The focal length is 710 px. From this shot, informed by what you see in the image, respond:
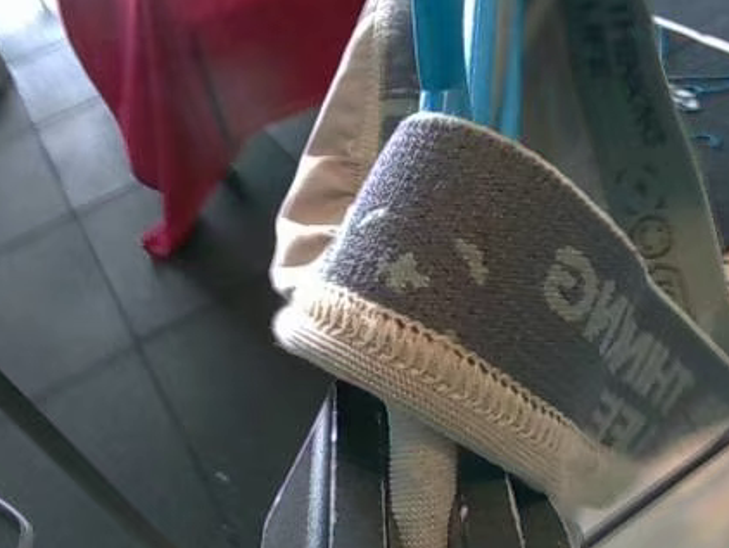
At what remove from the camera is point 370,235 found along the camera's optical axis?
0.239 feet

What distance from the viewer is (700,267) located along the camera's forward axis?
0.480 ft

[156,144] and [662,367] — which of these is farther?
[156,144]

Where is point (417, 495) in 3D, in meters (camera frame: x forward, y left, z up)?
(0.071, -0.005, -0.022)

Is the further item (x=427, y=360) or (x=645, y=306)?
(x=645, y=306)

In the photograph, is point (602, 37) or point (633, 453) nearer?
point (633, 453)

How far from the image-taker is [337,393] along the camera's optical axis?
0.079m

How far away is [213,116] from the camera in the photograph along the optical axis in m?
1.186

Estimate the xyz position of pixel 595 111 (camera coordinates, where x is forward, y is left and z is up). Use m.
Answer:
(0.146, -0.047, 0.033)

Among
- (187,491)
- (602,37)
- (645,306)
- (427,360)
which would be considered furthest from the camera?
(187,491)

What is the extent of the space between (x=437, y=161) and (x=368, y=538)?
0.037m

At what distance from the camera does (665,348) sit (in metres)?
0.101

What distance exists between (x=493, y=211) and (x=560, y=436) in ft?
0.086

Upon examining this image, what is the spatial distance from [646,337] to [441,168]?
4.2 centimetres

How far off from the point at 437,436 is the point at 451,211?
0.023 metres

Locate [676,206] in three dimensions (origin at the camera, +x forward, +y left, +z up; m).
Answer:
(0.148, -0.065, 0.014)

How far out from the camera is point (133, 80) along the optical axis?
115.9 cm

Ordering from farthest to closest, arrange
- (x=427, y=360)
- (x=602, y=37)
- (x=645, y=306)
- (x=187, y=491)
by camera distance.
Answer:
(x=187, y=491)
(x=602, y=37)
(x=645, y=306)
(x=427, y=360)

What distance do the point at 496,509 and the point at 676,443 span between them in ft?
0.190

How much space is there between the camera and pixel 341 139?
0.120 m

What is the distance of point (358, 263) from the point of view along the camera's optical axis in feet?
0.238

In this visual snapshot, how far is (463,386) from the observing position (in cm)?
7.1
